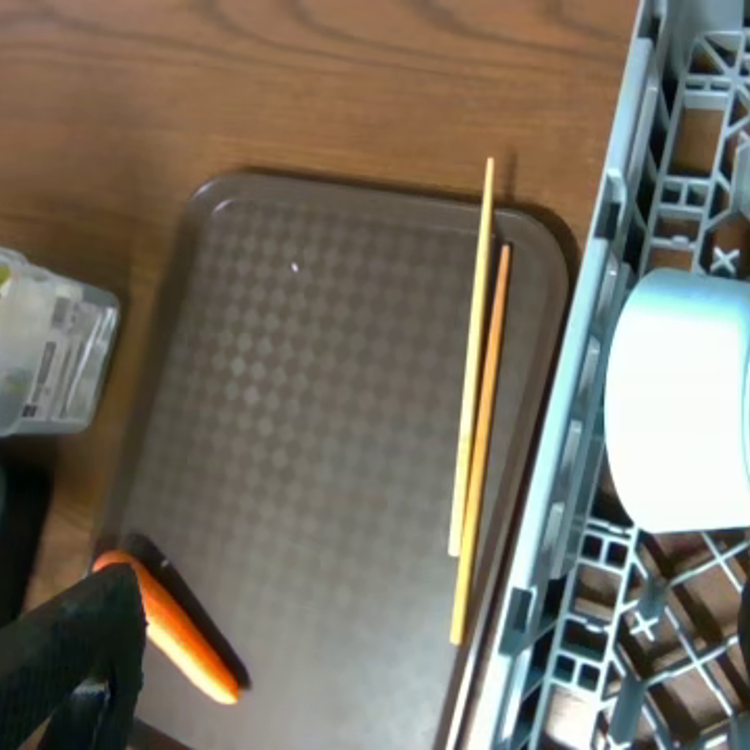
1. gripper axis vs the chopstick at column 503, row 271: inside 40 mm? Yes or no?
No.
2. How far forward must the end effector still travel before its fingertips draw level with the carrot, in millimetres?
251 mm.
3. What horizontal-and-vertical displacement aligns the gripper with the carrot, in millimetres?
Left: 164 mm, down: 283 mm.
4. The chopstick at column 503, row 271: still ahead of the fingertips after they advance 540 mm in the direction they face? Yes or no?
No.
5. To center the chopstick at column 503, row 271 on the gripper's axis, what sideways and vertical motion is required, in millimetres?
Right: 31 mm, down: 45 mm.
